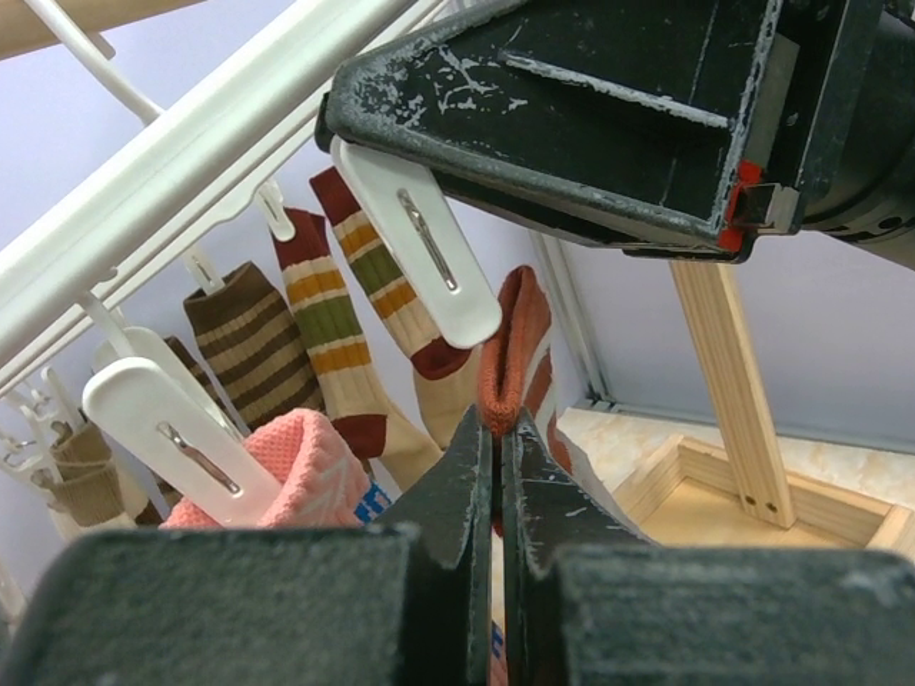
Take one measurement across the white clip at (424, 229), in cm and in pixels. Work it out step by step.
Actual size ≈ 1.5 cm
Opposite edges: (390, 251), (451, 213)
Size in pixels = √((451 - 390)² + (251 - 213)²) = 72 px
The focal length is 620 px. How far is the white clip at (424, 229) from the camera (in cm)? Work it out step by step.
Distance from the camera = focal length × actual size / size in pixels = 620 × 1.5 / 72 = 12.9 cm
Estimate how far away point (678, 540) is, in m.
0.603
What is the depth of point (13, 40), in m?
0.228
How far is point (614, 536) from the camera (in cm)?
7.6
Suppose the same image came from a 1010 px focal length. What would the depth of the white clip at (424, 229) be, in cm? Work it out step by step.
Distance from the camera = focal length × actual size / size in pixels = 1010 × 1.5 / 72 = 21.0 cm
